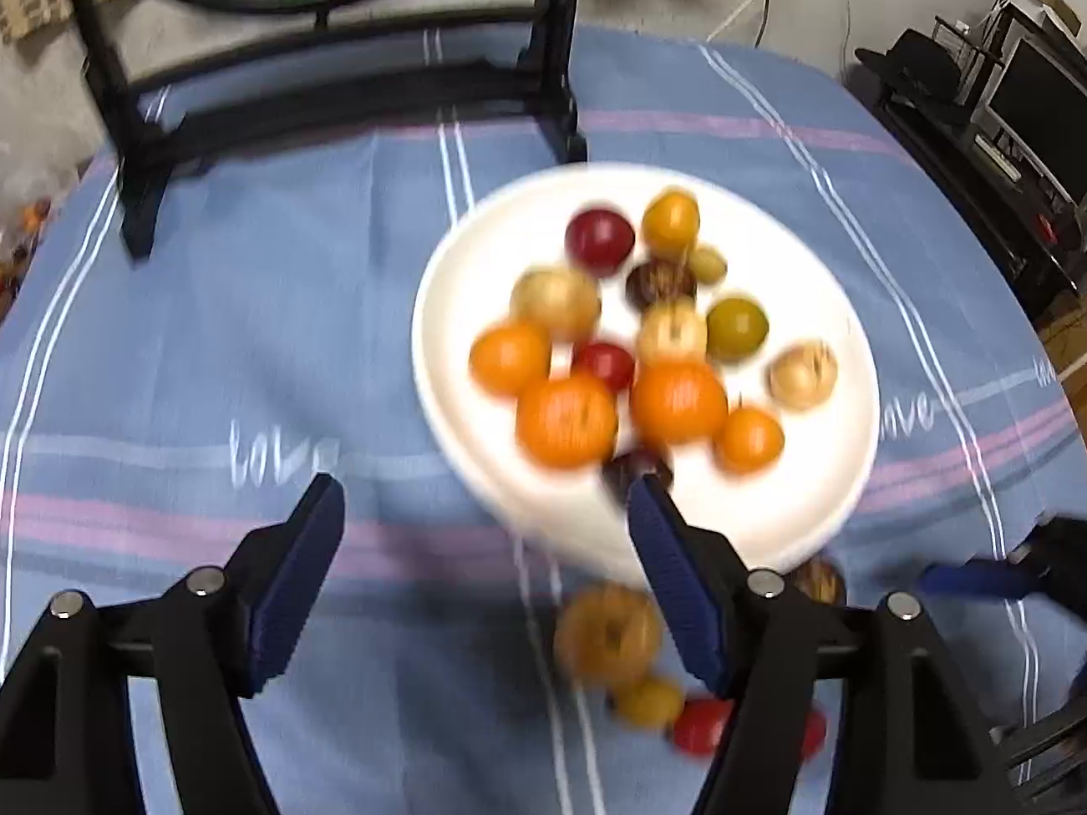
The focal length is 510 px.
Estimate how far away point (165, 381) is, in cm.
25.4
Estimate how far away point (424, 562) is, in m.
0.207
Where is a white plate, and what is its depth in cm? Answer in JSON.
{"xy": [778, 516], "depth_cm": 20.7}
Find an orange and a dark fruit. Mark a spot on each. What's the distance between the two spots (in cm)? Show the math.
Orange: at (565, 417), depth: about 20.5 cm
Dark fruit: at (601, 237), depth: about 26.9 cm
Offset in the image plane: about 9.3 cm
Depth offset = 26.9 - 20.5 = 6.4 cm
Total distance = sqrt(offset in the image plane^2 + depth offset^2) = sqrt(9.3^2 + 6.4^2) = 11.3 cm
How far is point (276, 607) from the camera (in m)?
0.072
